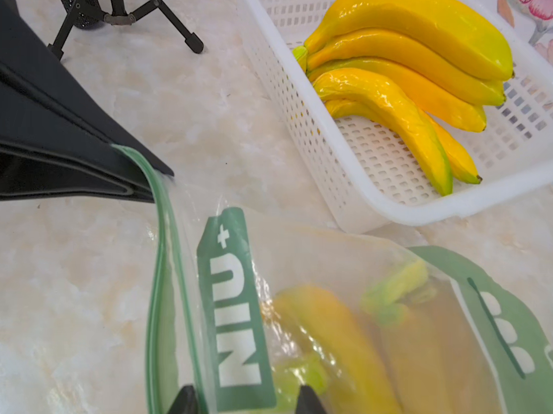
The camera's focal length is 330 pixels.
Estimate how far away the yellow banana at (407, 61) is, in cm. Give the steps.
Actual span ≈ 16.8 cm
Edge pixels: (325, 44), (502, 82)
Apparent span = √((502 − 325)² + (82 − 44)²) = 181 px
Depth = focal length × actual span ÷ apparent span = 330 × 16.8 ÷ 181 = 30.6 cm
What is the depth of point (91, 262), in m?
0.28
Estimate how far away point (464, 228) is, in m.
0.35
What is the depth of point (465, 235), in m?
0.35
